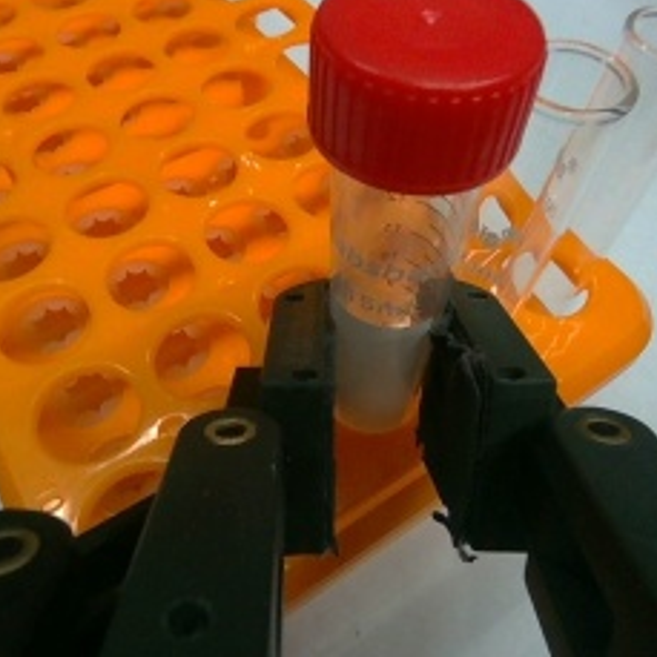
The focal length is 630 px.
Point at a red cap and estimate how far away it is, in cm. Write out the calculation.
Position in the image: (428, 38)
Edge pixels: (309, 77), (536, 86)
Apparent size = √((536 − 309)² + (86 − 77)²) = 227 px
Physical size ≈ 1.7 cm
Distance = focal length × physical size / apparent size = 630 × 1.7 / 227 = 4.7 cm
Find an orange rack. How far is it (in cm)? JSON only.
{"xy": [78, 98], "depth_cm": 15.9}
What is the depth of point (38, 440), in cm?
10.6
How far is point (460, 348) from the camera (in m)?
0.083
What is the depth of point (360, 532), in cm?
9.2
